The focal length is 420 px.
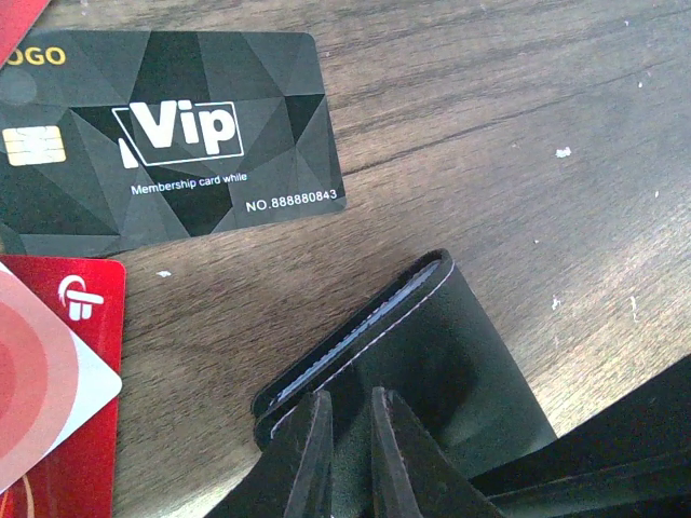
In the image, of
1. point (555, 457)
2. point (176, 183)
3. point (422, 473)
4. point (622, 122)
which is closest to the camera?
point (422, 473)

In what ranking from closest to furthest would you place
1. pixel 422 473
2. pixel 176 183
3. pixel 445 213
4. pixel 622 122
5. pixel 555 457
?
pixel 422 473, pixel 555 457, pixel 176 183, pixel 445 213, pixel 622 122

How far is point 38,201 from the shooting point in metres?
0.097

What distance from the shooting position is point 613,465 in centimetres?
7.5

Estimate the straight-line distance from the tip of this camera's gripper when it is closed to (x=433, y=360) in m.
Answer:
0.027

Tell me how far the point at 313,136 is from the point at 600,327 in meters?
0.141

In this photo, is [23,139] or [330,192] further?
[330,192]

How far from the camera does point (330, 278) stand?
0.127 meters

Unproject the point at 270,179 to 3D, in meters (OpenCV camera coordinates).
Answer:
(-0.022, -0.023, 0.119)

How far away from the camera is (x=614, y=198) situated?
17.9 cm

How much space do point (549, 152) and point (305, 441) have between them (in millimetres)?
147

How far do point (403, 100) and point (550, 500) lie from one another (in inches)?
4.58

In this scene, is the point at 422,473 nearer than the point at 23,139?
Yes

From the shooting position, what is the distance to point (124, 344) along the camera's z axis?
104mm

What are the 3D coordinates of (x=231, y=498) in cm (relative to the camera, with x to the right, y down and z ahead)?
(-1.5, 3.0, 5.4)

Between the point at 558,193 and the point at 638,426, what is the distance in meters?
0.110

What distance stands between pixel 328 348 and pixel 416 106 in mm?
83

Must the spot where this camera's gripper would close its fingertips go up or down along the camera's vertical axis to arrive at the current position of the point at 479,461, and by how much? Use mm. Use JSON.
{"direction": "down", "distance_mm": 18}

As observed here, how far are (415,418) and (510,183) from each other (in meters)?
0.108

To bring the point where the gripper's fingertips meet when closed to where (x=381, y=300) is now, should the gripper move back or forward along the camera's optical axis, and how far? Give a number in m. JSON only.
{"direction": "forward", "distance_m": 0.034}

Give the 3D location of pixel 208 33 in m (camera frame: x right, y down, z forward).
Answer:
(-0.038, -0.062, 0.113)

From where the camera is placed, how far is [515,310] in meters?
0.156

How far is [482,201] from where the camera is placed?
150 millimetres

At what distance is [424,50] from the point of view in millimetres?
141

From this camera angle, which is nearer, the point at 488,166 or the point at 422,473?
the point at 422,473

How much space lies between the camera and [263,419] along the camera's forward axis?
0.360 feet

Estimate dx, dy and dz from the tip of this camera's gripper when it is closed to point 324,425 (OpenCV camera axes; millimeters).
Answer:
(-5, -5, -17)
